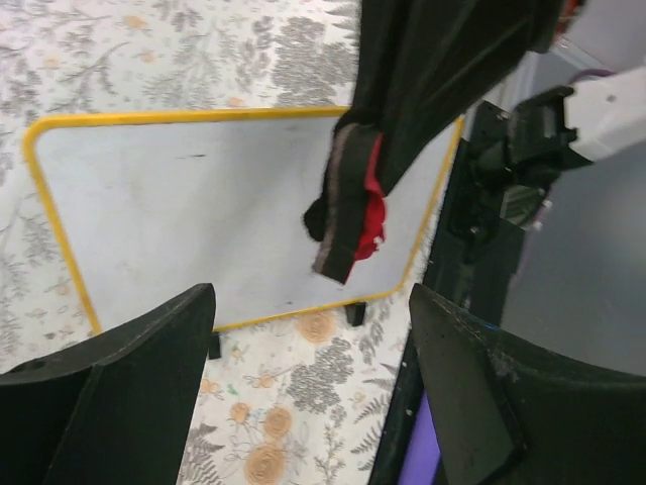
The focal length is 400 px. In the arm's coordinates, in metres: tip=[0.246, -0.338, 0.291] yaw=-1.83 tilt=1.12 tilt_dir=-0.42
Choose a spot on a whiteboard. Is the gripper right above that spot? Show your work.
Whiteboard: at (165, 202)
Spot straight below the gripper: (234, 317)
Error right in the picture ≈ -0.064 m
Error up in the picture ≈ 0.072 m
Picture right, in the arm's axes = (cos(yaw), sin(yaw)) = (cos(-1.83), sin(-1.83)) = (-0.256, -0.967)
Picture up, in the arm's axes = (-sin(yaw), cos(yaw)) = (0.967, -0.256)
Move = error right × picture right + error up × picture up = -0.064 × (-0.256, -0.967) + 0.072 × (0.967, -0.256) = (0.086, 0.043) m
Goal = tip + move = (0.246, -0.338) + (0.086, 0.043) = (0.332, -0.295) m
Length of the move = √(0.086² + 0.043²) = 0.096 m
Lined up (within 0.02 m)? 0.096 ≥ 0.02, so no
